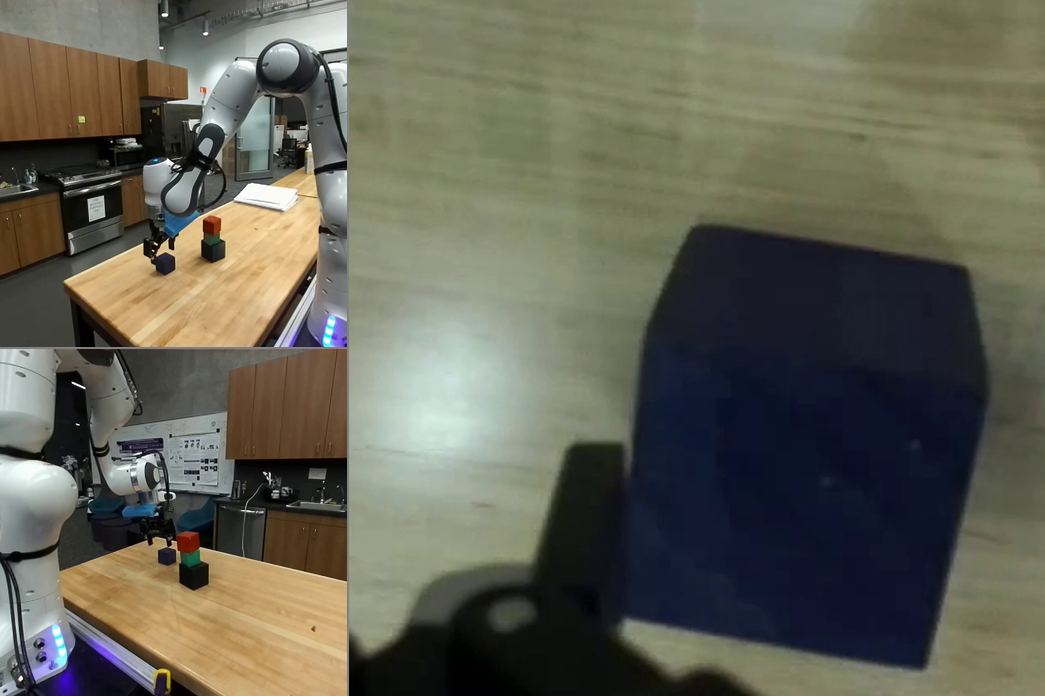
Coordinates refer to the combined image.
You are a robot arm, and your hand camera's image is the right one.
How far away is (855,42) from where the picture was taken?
19.9cm

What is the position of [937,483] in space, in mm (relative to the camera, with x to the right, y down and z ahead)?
(34, 19, 171)

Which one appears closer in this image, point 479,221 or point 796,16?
point 796,16

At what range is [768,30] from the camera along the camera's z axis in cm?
20.0

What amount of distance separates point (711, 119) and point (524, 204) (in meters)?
0.038

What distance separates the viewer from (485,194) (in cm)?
22.0

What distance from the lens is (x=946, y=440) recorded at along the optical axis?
168 millimetres

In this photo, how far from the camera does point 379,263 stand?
229mm

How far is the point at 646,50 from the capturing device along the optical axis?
0.672 feet

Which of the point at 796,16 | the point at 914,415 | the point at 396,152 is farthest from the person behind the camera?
the point at 396,152

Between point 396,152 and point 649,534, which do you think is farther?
point 396,152

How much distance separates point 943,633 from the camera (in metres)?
0.243

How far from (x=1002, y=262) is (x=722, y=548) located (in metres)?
0.073

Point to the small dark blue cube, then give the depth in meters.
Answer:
[809, 492], 0.174 meters

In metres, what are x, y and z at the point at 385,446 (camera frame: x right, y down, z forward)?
(-0.062, 0.020, 0.246)

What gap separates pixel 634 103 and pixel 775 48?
0.085 ft

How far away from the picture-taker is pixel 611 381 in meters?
0.232

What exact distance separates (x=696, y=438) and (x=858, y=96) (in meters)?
0.068
